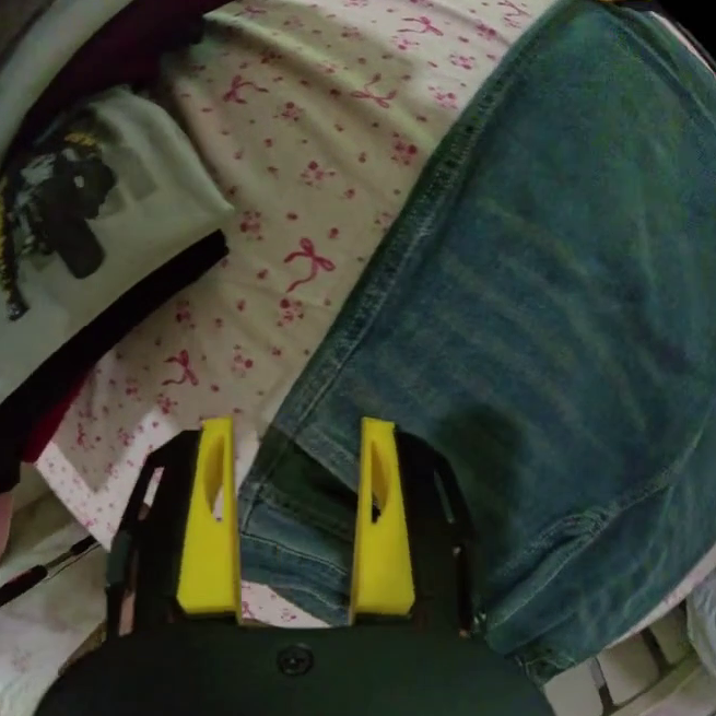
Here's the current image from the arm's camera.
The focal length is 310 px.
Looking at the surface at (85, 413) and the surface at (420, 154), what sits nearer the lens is the surface at (420, 154).
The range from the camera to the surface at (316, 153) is 20.4 cm.
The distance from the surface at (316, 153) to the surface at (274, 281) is 10.2 cm.
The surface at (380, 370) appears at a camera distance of 20.8 cm.
